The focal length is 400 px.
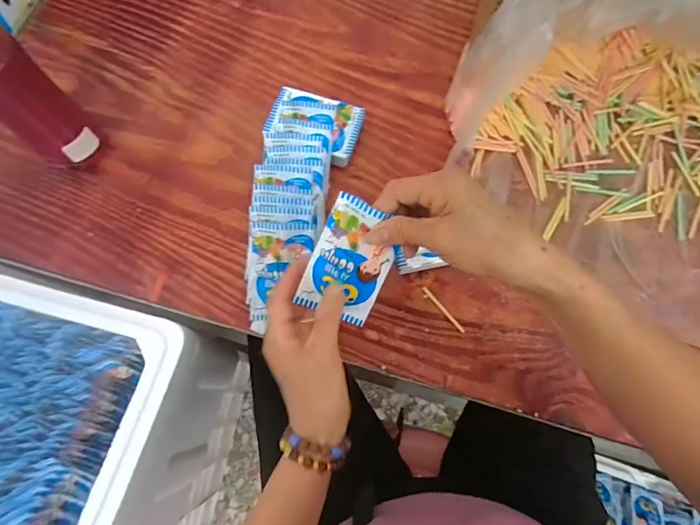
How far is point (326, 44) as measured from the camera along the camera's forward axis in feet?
1.755

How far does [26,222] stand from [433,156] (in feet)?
1.544

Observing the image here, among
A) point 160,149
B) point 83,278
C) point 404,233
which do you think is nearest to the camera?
point 404,233

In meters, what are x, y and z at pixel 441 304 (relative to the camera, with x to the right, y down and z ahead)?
(0.098, 0.045, 0.436)

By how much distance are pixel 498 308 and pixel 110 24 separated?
0.614 m

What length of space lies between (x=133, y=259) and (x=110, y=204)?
75 mm

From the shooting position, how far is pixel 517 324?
1.412 feet

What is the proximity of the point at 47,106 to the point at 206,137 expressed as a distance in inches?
6.09

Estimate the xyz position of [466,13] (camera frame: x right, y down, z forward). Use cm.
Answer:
(16.0, -34.2, 55.6)

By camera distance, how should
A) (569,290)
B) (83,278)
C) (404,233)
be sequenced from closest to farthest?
(569,290) → (404,233) → (83,278)

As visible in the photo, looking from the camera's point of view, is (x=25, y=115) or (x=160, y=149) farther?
(x=160, y=149)

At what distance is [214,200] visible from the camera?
0.467 metres

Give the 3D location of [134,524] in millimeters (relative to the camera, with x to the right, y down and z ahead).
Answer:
(-212, 257, 397)

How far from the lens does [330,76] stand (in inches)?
20.59

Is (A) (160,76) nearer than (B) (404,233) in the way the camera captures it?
No

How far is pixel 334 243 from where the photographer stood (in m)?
0.329

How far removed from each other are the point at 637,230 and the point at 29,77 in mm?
648

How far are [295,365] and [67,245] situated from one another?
315 mm

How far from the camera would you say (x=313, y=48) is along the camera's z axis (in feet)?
1.748

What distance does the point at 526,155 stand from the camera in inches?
19.10

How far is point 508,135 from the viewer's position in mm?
490

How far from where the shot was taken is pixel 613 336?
26.6 cm

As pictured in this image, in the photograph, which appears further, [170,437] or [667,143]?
[667,143]
